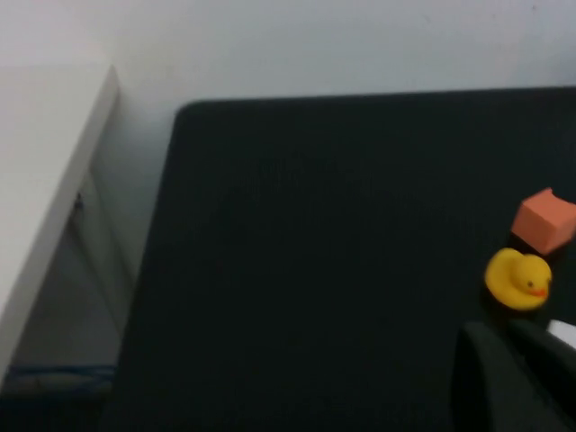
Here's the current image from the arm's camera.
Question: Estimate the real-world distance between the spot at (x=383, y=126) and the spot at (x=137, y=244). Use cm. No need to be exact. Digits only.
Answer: 48

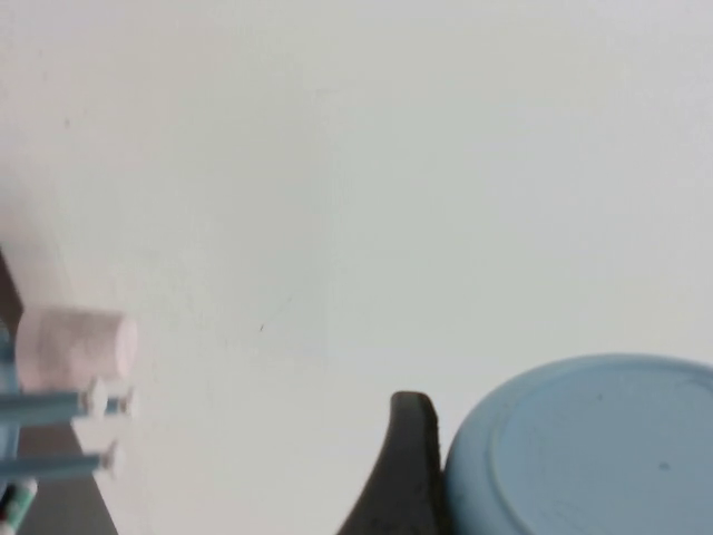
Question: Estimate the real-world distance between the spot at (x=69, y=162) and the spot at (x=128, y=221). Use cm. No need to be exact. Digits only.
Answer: 8

